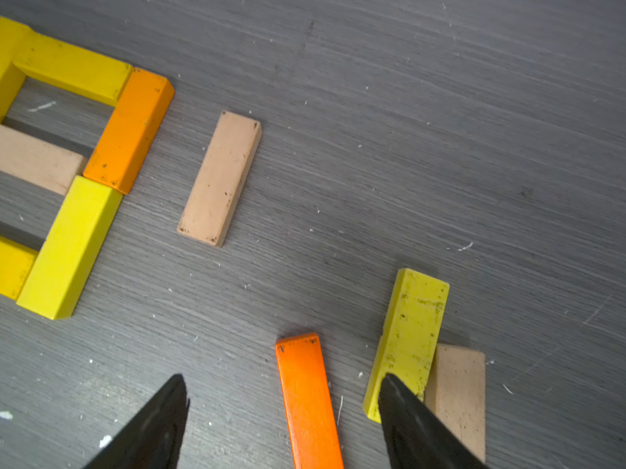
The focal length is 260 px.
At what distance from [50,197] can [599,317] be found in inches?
15.69

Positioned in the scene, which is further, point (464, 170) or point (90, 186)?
point (464, 170)

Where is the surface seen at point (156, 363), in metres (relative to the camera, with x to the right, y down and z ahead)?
(-0.108, 0.083, 0.170)

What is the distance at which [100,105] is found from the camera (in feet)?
0.652

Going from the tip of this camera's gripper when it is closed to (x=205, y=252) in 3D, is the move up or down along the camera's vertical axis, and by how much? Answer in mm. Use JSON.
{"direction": "up", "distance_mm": 39}

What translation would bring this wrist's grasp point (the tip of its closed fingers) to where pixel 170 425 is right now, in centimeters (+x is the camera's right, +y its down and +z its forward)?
(-3.5, 0.3, -1.9)

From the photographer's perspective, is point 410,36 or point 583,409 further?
point 410,36

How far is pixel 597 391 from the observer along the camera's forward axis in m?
0.183

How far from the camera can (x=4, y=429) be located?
157mm

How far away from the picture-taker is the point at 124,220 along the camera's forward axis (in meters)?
0.185

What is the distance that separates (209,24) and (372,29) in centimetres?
13.7

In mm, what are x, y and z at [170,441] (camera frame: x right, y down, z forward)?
(-44, 59, 76)

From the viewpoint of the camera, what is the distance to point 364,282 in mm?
187

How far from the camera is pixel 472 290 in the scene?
7.51 inches

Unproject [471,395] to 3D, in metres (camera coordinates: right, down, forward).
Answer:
(0.094, 0.090, 0.166)

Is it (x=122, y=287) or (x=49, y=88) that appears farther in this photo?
(x=49, y=88)

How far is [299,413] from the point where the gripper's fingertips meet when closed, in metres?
0.082

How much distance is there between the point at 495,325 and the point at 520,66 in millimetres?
189

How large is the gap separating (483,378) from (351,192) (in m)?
0.137

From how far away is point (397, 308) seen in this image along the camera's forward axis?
0.564 feet

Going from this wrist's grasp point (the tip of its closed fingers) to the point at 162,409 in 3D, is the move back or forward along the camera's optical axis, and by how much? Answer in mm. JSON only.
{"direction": "back", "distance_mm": 23}

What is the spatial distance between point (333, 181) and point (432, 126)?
0.087 metres

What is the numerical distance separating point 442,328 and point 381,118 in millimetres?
149

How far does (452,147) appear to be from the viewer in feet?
0.683

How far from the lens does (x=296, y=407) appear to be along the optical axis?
0.521 ft
